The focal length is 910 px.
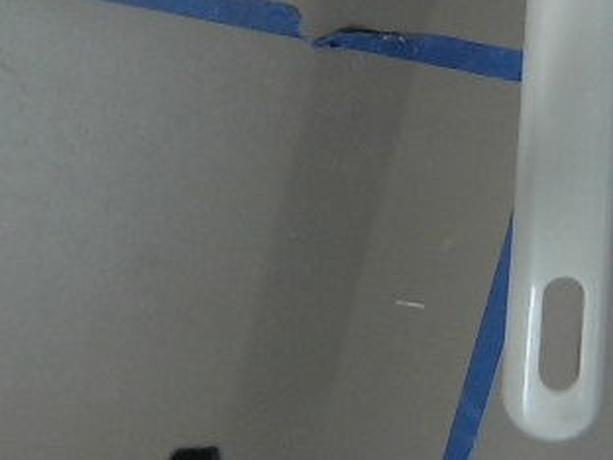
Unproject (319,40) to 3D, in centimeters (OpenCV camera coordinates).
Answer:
(0.4, -5.8, 27.5)

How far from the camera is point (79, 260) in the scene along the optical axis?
12.46 inches

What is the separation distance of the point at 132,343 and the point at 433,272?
0.106 meters

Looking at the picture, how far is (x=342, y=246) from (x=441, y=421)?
7.9 cm

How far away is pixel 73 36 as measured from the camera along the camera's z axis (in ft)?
0.926

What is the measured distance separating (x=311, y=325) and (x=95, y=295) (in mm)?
73

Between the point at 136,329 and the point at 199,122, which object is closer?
the point at 199,122

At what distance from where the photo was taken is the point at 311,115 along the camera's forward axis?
28.7 cm

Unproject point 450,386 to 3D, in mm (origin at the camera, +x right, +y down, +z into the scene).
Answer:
(52, 56, 328)

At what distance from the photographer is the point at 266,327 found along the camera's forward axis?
323 mm

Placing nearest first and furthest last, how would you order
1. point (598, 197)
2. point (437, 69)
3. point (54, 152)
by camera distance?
point (598, 197) → point (437, 69) → point (54, 152)

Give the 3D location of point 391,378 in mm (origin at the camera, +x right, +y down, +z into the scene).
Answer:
(31, 52, 329)

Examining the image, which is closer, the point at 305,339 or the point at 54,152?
the point at 54,152

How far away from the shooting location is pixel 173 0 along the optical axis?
275 mm

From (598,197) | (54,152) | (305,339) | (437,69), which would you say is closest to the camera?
(598,197)

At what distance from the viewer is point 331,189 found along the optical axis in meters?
0.298

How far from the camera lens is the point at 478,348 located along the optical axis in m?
0.321

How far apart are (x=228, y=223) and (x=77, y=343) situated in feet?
0.232

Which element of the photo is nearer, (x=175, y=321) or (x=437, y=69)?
(x=437, y=69)

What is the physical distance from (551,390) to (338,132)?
11.0 centimetres

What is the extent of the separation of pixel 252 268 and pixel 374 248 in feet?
0.136

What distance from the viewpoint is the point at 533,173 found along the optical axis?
0.210 metres

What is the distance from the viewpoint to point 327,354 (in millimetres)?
326
